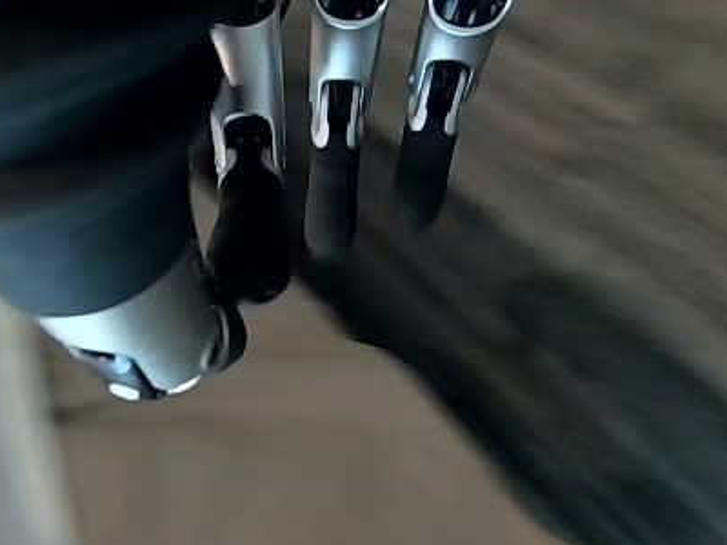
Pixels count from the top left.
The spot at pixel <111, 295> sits 7.4 cm from the camera.
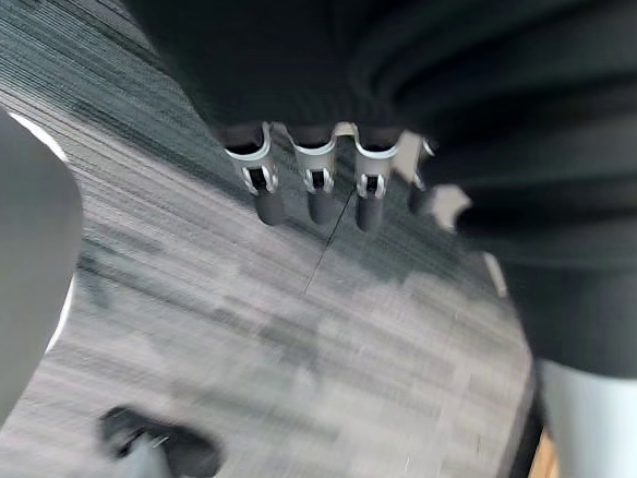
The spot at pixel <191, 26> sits 6.6 cm from the camera.
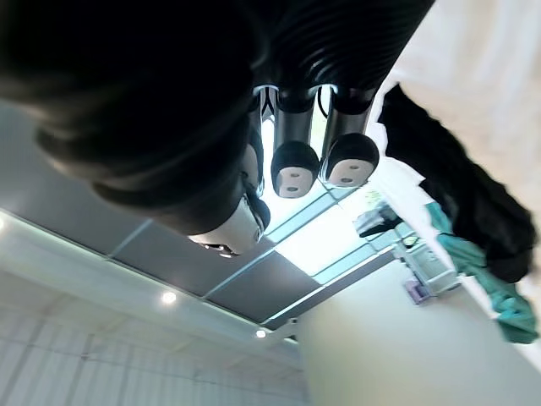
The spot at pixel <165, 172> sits 6.3 cm from the camera.
